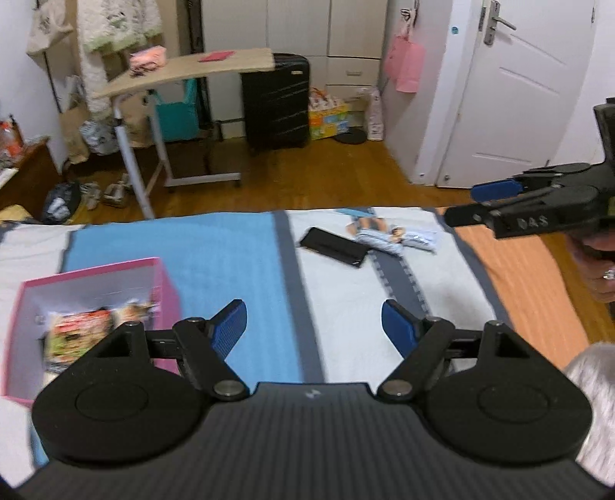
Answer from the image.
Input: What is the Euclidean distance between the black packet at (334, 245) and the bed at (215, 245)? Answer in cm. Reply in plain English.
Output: distance from the black packet at (334, 245) to the bed at (215, 245) is roughly 21.6 centimeters
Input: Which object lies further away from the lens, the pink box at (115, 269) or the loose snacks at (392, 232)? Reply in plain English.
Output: Between the pink box at (115, 269) and the loose snacks at (392, 232), the more distant from the lens is the loose snacks.
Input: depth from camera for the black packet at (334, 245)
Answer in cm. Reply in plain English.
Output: From where the picture was taken, the black packet at (334, 245) is about 50.6 centimeters away.
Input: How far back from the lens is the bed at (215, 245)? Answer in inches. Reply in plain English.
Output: The z-distance from the camera to the bed at (215, 245) is 20.1 inches.
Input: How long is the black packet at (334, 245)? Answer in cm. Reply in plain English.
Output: At full length, the black packet at (334, 245) measures close to 11.7 centimeters.
